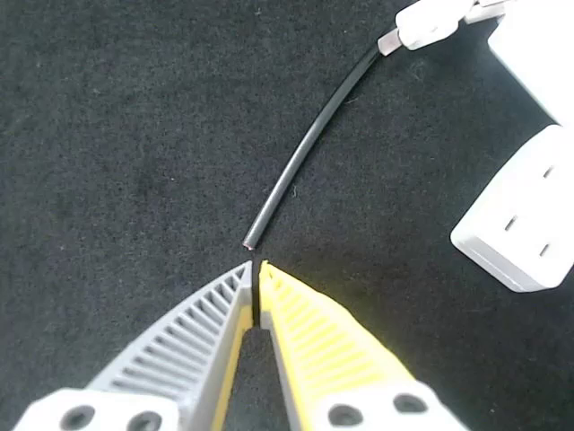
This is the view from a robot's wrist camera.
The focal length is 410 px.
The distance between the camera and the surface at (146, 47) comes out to 162 millimeters.
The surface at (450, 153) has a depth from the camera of 146 millimeters.
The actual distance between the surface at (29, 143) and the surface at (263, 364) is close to 121 millimeters.
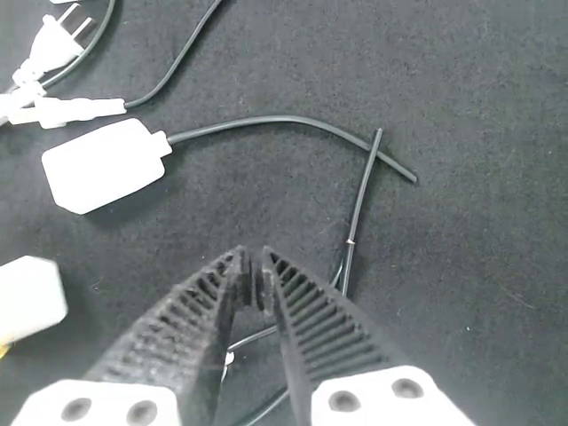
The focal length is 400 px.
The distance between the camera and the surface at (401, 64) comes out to 198 millimeters.
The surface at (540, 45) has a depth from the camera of 193 millimeters.
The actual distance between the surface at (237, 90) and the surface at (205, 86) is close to 17 millimeters.
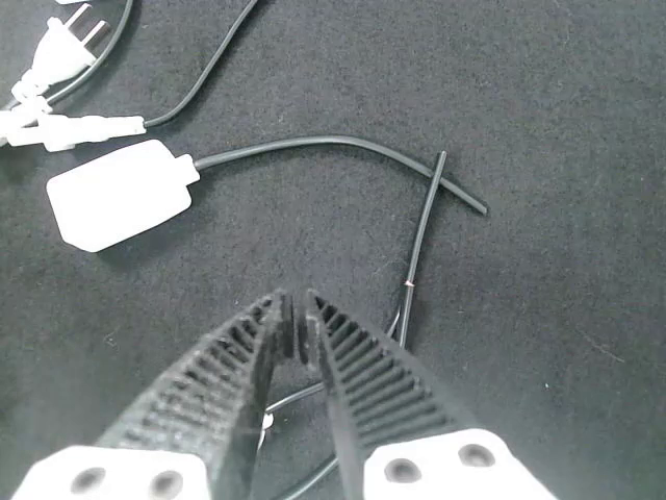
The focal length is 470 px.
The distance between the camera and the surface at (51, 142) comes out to 201 millimeters.
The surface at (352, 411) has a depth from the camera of 93 millimeters.
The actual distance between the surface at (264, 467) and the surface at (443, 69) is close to 176 millimeters.
